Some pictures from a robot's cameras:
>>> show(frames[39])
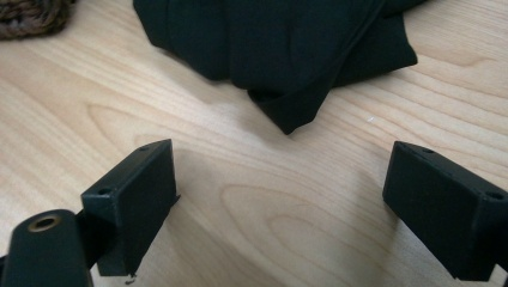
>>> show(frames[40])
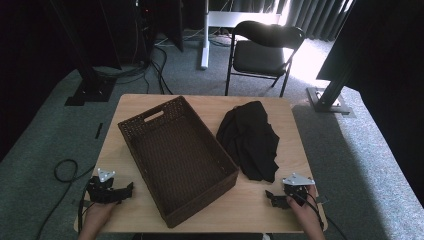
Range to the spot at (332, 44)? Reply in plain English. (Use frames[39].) The depth of the spot at (332, 44) is 10.9 centimeters.
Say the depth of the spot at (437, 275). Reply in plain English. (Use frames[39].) Along the camera's viewing axis, the spot at (437, 275) is 9.0 centimeters out.
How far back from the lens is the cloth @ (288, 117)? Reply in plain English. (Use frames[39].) Looking through the camera, the cloth @ (288, 117) is about 10.6 centimeters away.
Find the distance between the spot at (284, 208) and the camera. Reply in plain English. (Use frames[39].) The depth of the spot at (284, 208) is 10.0 centimeters.
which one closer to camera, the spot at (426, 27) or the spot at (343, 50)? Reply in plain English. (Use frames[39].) From the camera's viewpoint, the closer of the spot at (426, 27) and the spot at (343, 50) is the spot at (343, 50).
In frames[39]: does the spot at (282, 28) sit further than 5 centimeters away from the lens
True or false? True.
